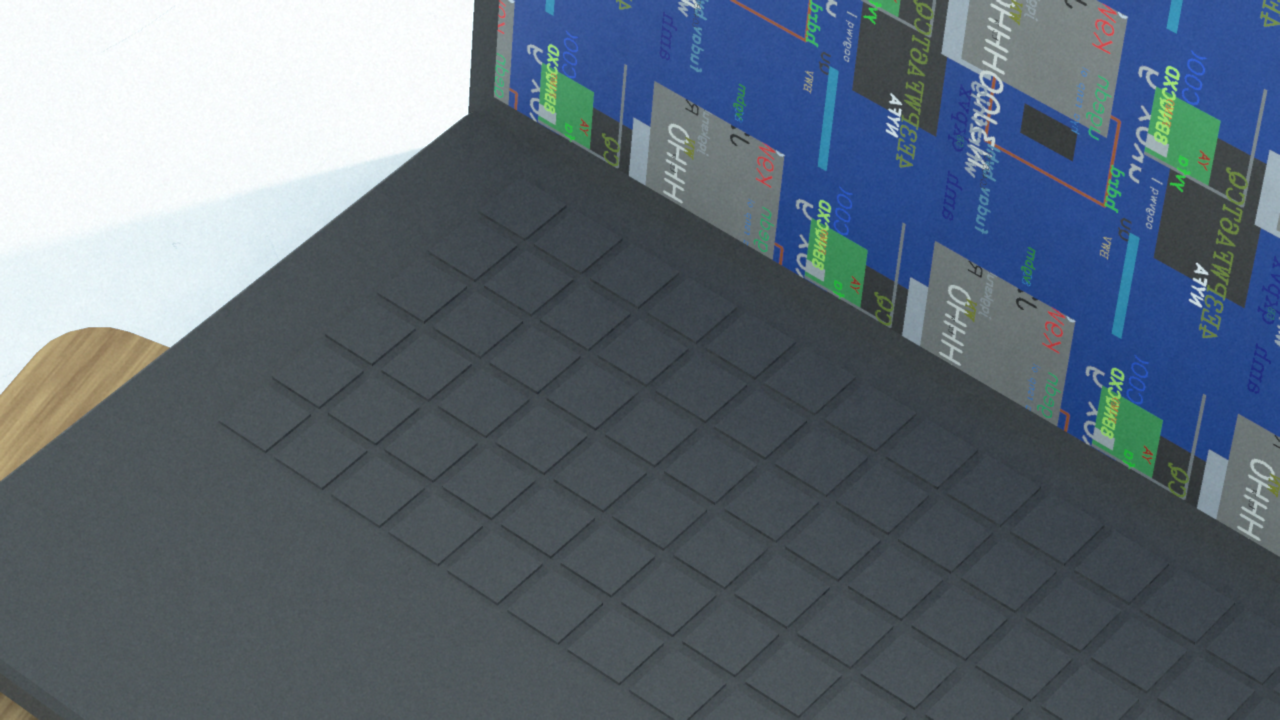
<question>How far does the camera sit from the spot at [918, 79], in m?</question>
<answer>1.039</answer>
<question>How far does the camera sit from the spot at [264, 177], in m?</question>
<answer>1.161</answer>
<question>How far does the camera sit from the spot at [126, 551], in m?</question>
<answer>1.054</answer>
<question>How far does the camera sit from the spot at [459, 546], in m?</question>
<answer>1.052</answer>
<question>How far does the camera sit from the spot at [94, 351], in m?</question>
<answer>1.116</answer>
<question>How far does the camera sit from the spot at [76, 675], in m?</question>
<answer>1.027</answer>
